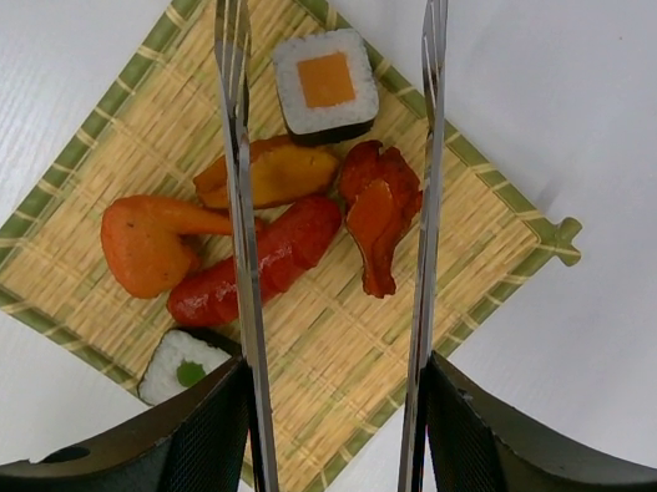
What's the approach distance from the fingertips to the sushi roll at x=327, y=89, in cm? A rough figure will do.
Approx. 12cm.

